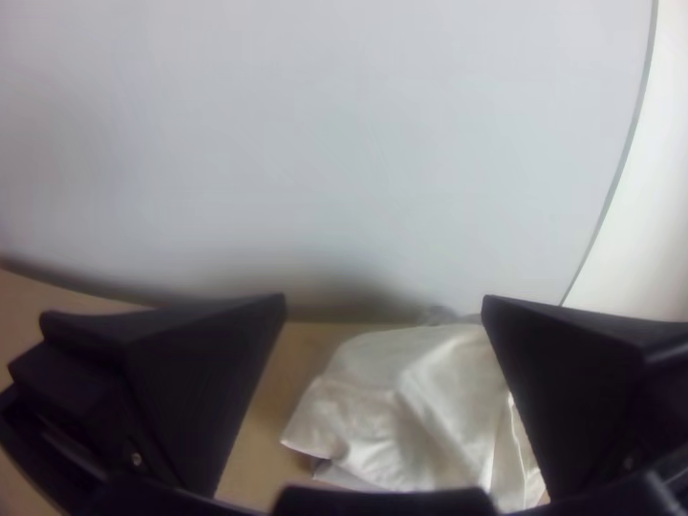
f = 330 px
what is distance of the surface at (249, 271) to the camera
Answer in millimetres.
617 millimeters

What distance separates the surface at (450, 431) from the camera? Answer in millimetres.
241 millimeters

Please identify which of the surface at (417, 404) and the surface at (327, 347) is nearest the camera.
the surface at (417, 404)

Measure the surface at (327, 347) to the surface at (326, 33), straight line. Answer in millimetres.
454 millimeters

I'm wondering how far the surface at (517, 261) is from the surface at (182, 169). Answer in millimetres.
672 millimeters

Okay, how far behind the surface at (326, 33) does the surface at (182, 169) sit? Answer in millimetres.
113 millimeters

How far is the surface at (517, 261) from where the picture was taken? Answer in millimetres.
627 millimeters

